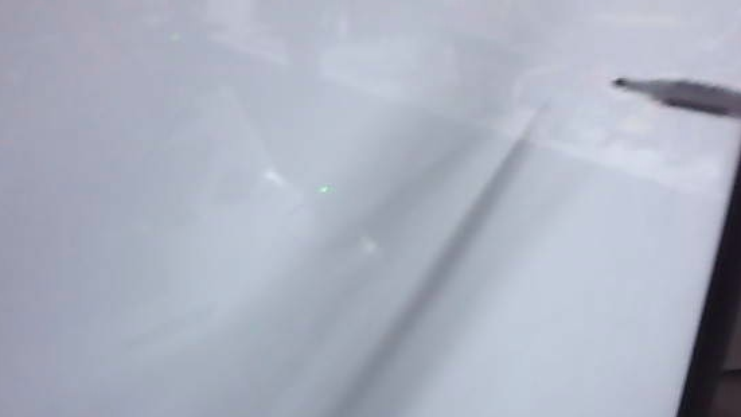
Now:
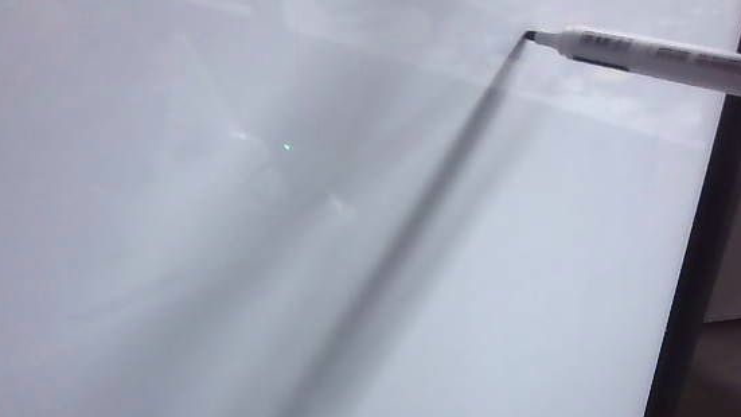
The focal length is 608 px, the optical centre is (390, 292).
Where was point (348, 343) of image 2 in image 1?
[373, 378]
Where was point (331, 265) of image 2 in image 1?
[360, 302]
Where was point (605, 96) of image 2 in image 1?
[627, 147]
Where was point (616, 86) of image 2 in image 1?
[637, 139]
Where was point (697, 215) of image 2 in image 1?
[717, 263]
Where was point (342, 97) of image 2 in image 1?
[377, 146]
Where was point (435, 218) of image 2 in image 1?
[460, 260]
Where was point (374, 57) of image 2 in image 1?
[409, 110]
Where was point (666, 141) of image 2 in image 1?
[686, 191]
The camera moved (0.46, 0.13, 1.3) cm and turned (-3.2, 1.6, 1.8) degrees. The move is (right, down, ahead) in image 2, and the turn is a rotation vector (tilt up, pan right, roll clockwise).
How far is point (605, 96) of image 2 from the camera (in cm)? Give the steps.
In image 1: (627, 147)
Lens distortion: small
Without the rotation = (627, 147) rotated by (3.2, -1.6, -1.8) degrees = (606, 105)
Parallax in y = 105 − 96 = 9 px, too small to triangulate
Depth ≈ 36.3 cm
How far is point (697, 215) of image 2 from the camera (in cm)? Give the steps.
In image 1: (717, 263)
Lens distortion: small
Without the rotation = (717, 263) rotated by (3.2, -1.6, -1.8) degrees = (695, 220)
Parallax in y = 220 − 215 = 5 px, too small to triangulate
Depth ≈ 50.8 cm
